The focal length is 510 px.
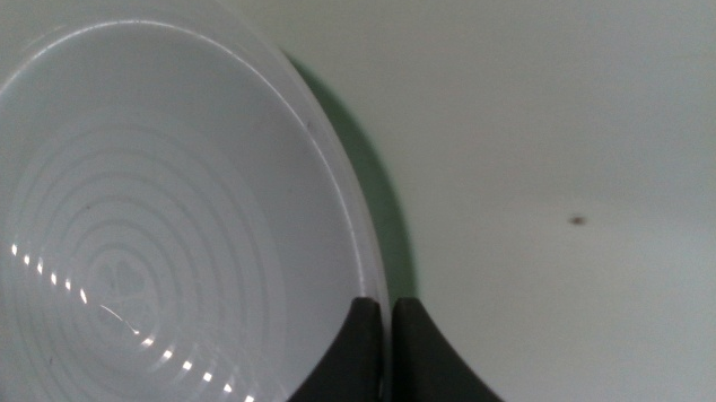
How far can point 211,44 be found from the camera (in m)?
0.190

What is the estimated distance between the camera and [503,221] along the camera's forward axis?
159mm

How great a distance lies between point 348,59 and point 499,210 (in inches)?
2.84

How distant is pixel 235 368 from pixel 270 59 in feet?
0.373

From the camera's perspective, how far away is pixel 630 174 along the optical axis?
0.147 metres

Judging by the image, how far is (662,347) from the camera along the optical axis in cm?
14.5

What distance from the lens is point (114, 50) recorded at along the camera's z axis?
0.202 meters

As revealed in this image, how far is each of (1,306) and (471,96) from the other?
7.94 inches

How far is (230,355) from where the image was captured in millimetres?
191

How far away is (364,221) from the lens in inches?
6.99

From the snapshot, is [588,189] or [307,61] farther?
[307,61]

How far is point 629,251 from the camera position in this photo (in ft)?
0.483

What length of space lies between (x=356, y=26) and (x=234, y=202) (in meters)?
0.076

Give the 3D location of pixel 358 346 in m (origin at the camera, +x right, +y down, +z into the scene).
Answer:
(0.000, 0.026, 0.092)

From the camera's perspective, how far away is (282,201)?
18.3 cm

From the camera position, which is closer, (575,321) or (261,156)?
(575,321)

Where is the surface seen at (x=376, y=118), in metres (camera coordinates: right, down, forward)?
(0.006, -0.028, 0.173)

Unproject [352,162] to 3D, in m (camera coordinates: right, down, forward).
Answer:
(-0.002, -0.013, 0.176)

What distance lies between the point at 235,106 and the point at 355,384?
0.133m

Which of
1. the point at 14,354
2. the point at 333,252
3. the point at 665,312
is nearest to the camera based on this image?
the point at 665,312

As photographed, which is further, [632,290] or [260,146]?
[260,146]

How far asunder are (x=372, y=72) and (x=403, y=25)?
1.8 centimetres

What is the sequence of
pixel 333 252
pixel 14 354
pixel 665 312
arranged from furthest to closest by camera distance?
1. pixel 14 354
2. pixel 333 252
3. pixel 665 312
